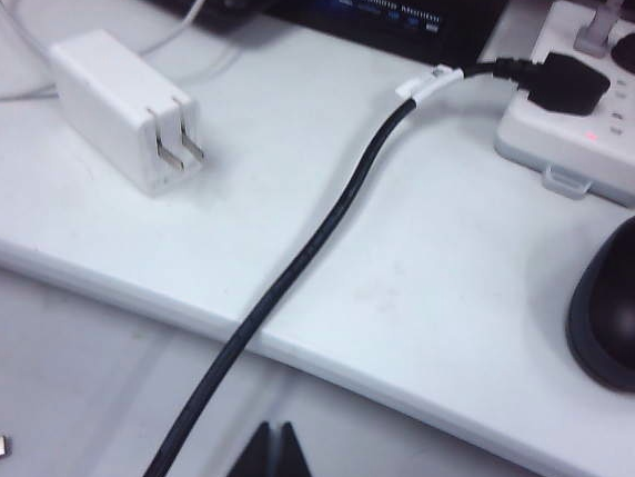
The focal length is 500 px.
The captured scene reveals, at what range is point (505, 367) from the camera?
8.24 inches

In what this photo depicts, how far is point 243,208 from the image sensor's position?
0.792ft

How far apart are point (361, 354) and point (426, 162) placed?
0.128 metres

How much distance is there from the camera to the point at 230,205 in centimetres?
24.1

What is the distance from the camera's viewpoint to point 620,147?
270mm

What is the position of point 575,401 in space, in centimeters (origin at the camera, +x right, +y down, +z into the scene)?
(10.4, 6.6, 20.4)

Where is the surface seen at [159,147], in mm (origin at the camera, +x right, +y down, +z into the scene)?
(-69, -40, 221)

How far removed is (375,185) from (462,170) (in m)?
0.055

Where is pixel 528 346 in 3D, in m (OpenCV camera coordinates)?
(0.091, 0.046, 0.217)

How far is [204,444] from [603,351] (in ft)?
0.518

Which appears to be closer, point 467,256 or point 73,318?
point 73,318

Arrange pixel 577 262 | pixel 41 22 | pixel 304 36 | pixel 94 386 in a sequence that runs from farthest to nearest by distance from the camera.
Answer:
1. pixel 304 36
2. pixel 41 22
3. pixel 577 262
4. pixel 94 386

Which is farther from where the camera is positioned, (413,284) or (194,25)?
(194,25)

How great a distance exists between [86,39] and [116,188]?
0.229 ft

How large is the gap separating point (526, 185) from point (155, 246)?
0.664 ft

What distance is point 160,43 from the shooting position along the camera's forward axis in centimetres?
31.3

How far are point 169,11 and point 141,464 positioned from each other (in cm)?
28.3

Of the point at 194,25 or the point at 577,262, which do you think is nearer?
the point at 577,262

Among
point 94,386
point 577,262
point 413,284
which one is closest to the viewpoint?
point 94,386

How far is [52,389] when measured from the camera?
0.190 meters

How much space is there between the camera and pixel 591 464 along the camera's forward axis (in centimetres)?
18.9

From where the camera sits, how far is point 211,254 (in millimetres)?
222

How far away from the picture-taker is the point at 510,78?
29.0 centimetres
